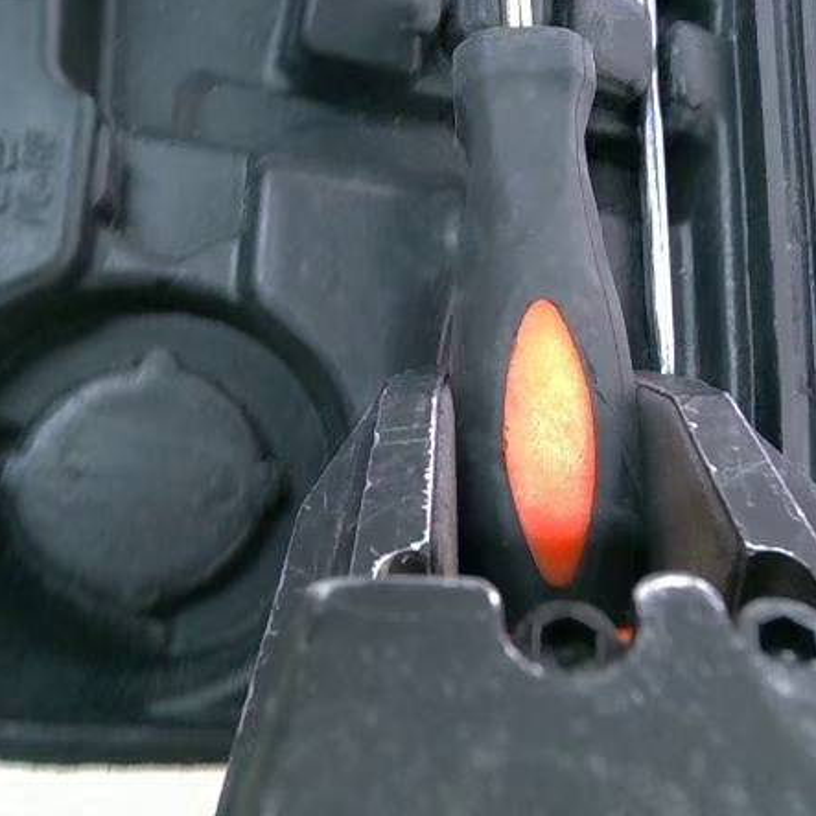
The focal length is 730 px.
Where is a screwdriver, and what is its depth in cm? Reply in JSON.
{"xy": [542, 395], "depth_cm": 8.1}
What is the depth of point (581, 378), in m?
0.082
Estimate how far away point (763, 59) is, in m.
0.132
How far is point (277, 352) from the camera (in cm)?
10.2
